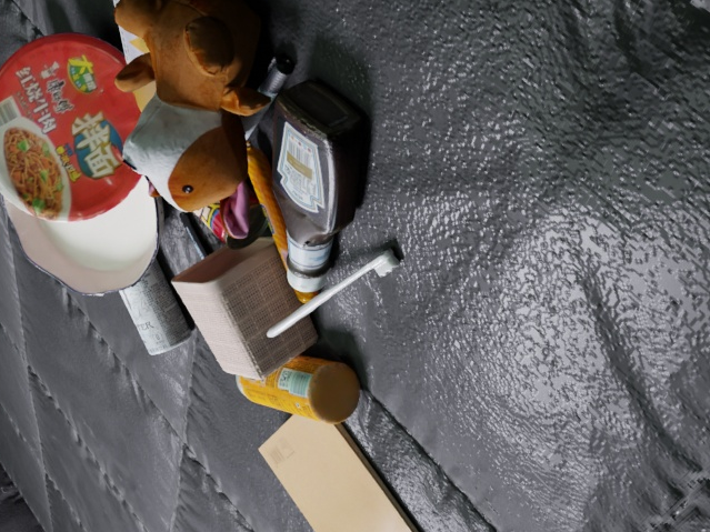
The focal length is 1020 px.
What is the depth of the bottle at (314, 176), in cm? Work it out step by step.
Edge pixels: (311, 79), (311, 295)
True span across the line of sight ≈ 17.5 cm
Apparent span = 295 - 79 = 216 px
Depth = focal length × true span / apparent span = 1020 × 17.5 / 216 = 82.6 cm
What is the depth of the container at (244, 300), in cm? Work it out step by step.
Edge pixels: (215, 252), (280, 368)
True span across the line of sight ≈ 12.7 cm
Apparent span = √((280 - 215)² + (368 - 252)²) = 133 px
Depth = focal length × true span / apparent span = 1020 × 12.7 / 133 = 97.4 cm
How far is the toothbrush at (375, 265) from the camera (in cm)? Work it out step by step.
Edge pixels: (268, 338), (396, 252)
True span across the line of sight ≈ 13.1 cm
Apparent span = √((396 - 268)² + (338 - 252)²) = 154 px
Depth = focal length × true span / apparent span = 1020 × 13.1 / 154 = 86.8 cm
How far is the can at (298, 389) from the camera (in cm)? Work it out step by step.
Edge pixels: (236, 377), (356, 408)
True span across the line of sight ≈ 12.0 cm
Apparent span = √((356 - 236)² + (408 - 377)²) = 124 px
Depth = focal length × true span / apparent span = 1020 × 12.0 / 124 = 98.7 cm
